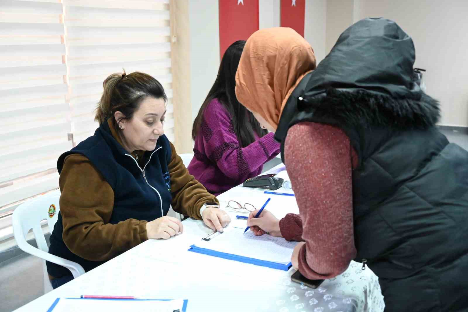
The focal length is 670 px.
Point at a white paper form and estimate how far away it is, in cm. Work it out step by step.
Position in the image: (251, 245)
Endpoints: (196, 242), (292, 251)
Size in the image = sqrt((292 - 196)**2 + (251 - 242)**2) = 96 px
Physical size ~ 28.4 cm
Distance from the camera = focal length * physical size / size in the image = 670 * 28.4 / 96 = 198.2 cm
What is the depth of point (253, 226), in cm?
205.6
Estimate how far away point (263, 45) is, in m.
1.74
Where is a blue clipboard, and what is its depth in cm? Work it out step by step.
Position in the image: (241, 258)
Endpoints: (188, 248), (290, 267)
Size in the image = sqrt((290 - 188)**2 + (267 - 248)**2) = 104 px
Physical size ~ 29.1 cm
Distance from the camera = focal length * physical size / size in the image = 670 * 29.1 / 104 = 187.5 cm
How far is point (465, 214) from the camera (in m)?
1.54
